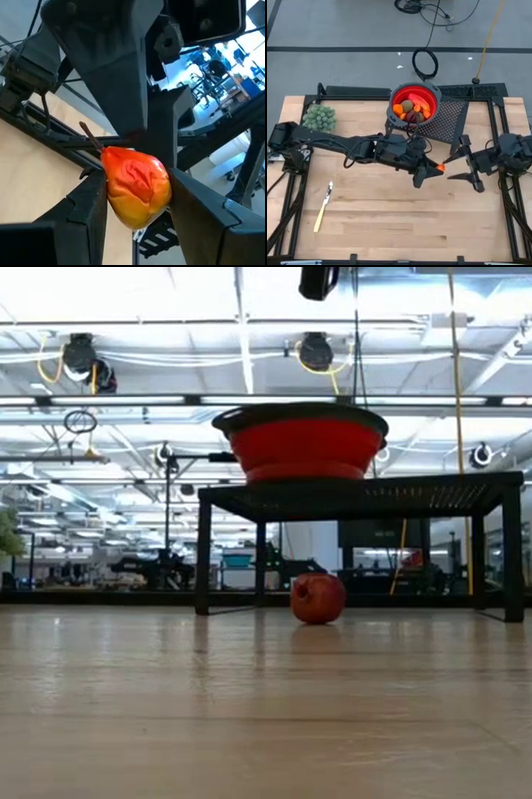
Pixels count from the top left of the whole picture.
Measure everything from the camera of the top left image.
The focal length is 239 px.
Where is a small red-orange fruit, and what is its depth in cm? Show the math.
Position in the image: (135, 183)
Endpoints: (131, 149), (145, 226)
Size in pixels = sqrt((145 - 131)^2 + (226 - 149)^2) = 78 px
Physical size: about 3.1 cm
Distance = focal length * physical size / size in pixels = 239 * 3.1 / 78 = 9.5 cm
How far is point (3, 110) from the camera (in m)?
0.461
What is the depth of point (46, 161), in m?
0.478
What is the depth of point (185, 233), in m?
0.084
